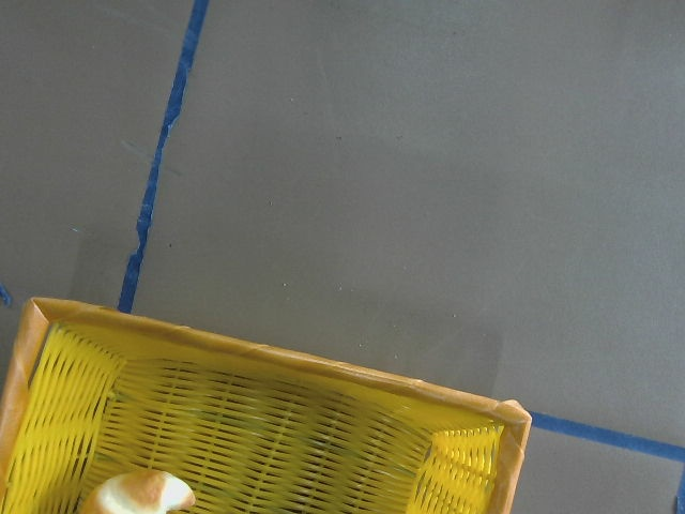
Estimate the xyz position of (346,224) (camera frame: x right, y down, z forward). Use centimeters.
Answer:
(0.2, -2.1, 34.0)

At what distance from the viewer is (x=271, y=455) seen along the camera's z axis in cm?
32.6

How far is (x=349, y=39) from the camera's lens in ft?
1.119

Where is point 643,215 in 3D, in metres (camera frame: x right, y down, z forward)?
(0.205, -0.027, 0.337)

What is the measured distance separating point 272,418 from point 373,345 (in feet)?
0.270

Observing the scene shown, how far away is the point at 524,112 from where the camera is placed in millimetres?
339

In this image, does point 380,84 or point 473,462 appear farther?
point 380,84

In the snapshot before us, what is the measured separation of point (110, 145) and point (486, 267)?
0.272m

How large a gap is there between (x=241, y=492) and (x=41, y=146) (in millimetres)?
273

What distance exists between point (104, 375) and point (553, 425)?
0.299 meters

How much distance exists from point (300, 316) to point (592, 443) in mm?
217

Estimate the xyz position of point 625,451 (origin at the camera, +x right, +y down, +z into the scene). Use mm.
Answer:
(192, 133, 336)

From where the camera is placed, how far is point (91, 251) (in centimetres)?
34.2

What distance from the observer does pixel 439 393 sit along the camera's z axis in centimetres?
27.0

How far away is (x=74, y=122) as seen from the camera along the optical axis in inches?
13.50

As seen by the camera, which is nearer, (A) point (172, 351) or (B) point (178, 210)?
(A) point (172, 351)

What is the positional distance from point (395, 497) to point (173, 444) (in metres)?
0.151

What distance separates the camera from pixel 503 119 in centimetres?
33.9

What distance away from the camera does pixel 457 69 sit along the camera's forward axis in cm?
34.0

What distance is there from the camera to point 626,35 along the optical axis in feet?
1.112

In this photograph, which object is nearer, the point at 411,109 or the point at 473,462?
the point at 473,462
